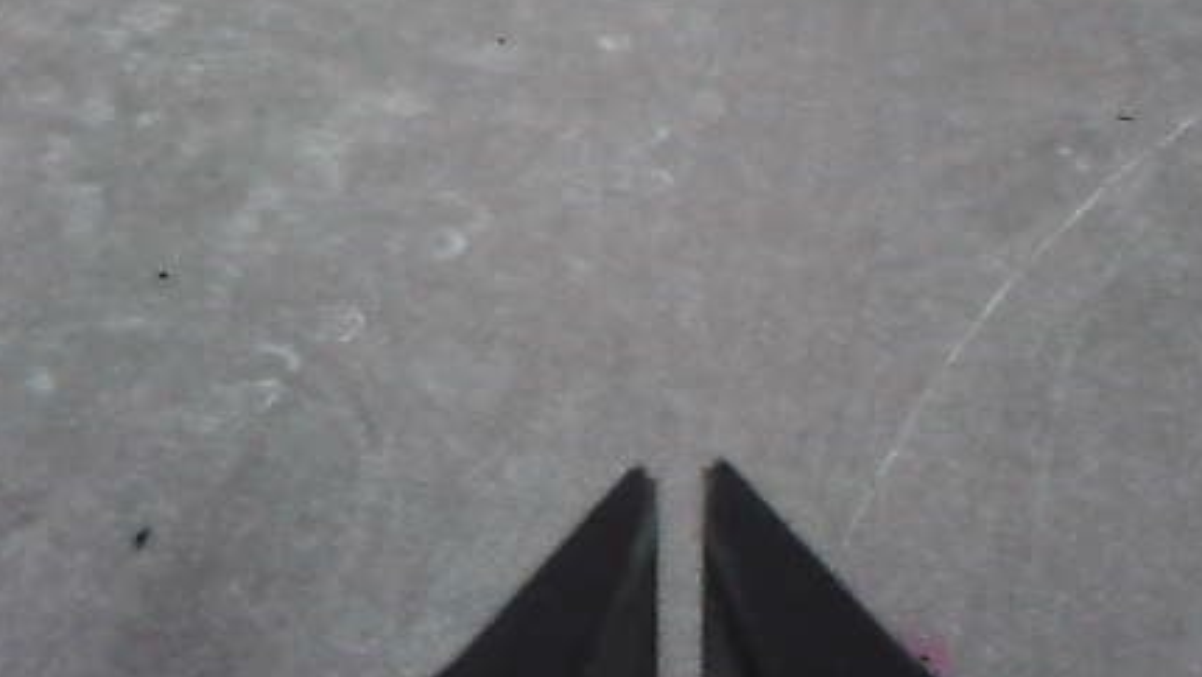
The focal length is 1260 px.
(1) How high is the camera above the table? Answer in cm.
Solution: 21.1
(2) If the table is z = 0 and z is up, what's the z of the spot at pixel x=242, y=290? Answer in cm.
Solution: 0.0
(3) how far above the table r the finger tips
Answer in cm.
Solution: 11.8
